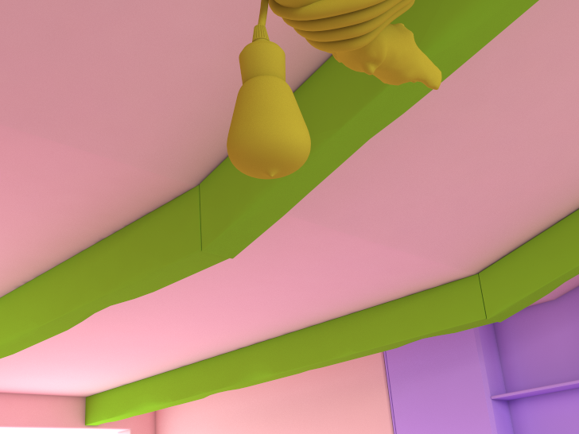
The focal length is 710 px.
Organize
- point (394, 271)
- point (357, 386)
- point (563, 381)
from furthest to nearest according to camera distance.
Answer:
point (357, 386), point (563, 381), point (394, 271)

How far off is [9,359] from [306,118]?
3.71 metres

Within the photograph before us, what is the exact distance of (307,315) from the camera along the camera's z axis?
463cm

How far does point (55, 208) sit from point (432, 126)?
4.98 feet

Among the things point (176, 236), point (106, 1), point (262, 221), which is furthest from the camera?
point (176, 236)

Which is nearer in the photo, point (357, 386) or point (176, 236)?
point (176, 236)

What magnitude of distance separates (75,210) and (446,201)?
1.65 m

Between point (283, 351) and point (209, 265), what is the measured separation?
2.42 m

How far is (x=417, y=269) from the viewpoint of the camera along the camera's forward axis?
3.90 m

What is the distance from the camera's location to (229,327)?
475 cm

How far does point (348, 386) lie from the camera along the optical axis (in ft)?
18.2

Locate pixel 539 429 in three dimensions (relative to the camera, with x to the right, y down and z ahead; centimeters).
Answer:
(166, 141, 462)

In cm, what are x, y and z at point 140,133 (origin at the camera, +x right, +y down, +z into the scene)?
(-50, -28, 239)

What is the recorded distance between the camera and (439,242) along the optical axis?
361 cm

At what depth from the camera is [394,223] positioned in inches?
131

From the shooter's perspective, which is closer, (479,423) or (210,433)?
(479,423)

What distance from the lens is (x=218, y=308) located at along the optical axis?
4.28 meters

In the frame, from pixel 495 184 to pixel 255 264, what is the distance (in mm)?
1241

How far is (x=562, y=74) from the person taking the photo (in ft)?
8.95

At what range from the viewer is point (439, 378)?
496 centimetres

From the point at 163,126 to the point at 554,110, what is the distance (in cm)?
161

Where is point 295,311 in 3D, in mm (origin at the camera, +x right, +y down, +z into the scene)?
(38, 611, 4514)

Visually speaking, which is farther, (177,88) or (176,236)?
(176,236)
